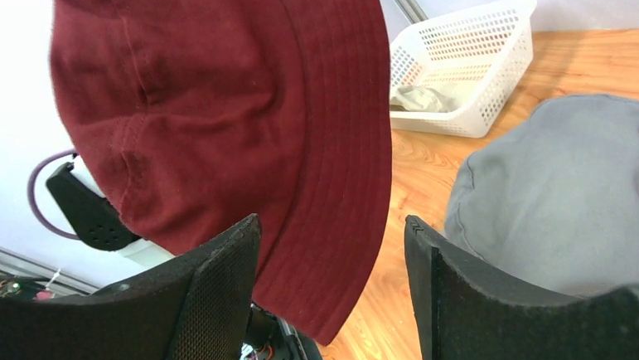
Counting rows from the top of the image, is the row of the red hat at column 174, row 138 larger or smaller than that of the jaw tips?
smaller
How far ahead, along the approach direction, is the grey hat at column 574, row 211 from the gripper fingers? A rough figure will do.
25 millimetres
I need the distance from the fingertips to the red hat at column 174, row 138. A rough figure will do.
83 millimetres
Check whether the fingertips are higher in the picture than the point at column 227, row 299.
yes
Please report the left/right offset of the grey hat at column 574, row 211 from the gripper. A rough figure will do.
right 125 millimetres
